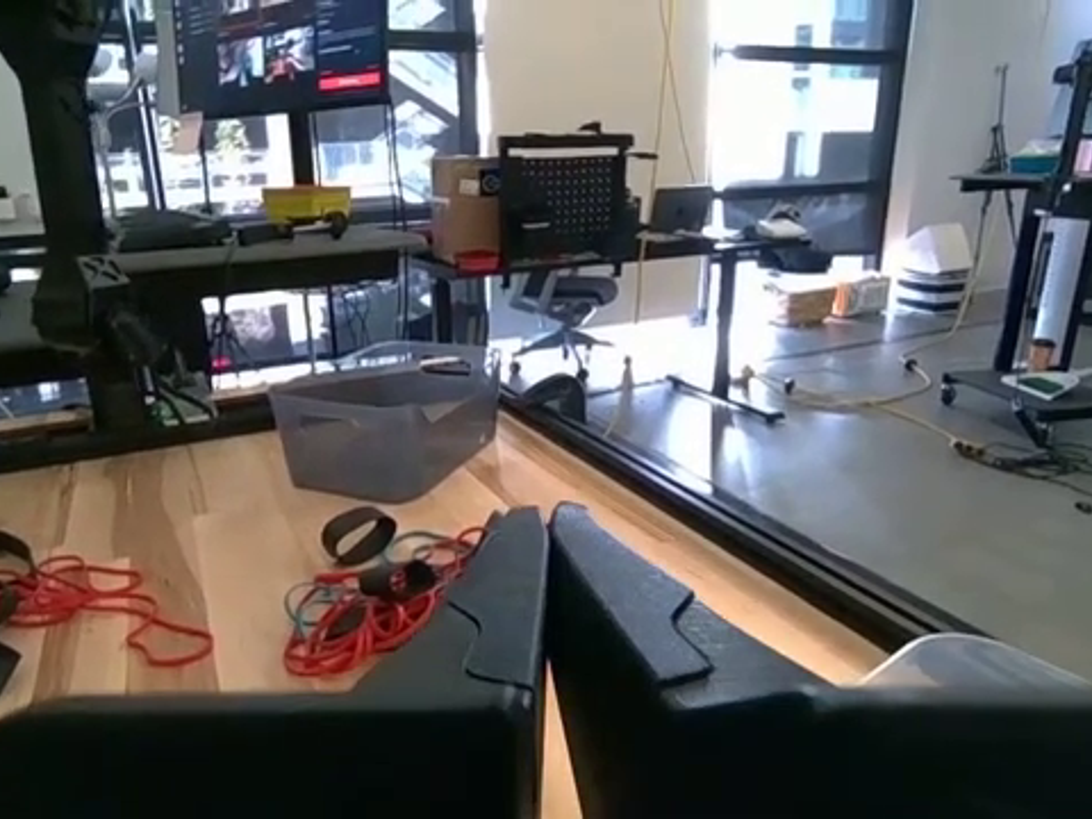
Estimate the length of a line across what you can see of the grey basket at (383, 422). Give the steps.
True size ≈ 19.3 cm
Edges: (276, 422), (494, 422)
Size in the image = 494 − 276 = 218 px
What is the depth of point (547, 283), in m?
3.495
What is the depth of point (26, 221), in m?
2.724
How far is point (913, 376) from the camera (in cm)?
373.5
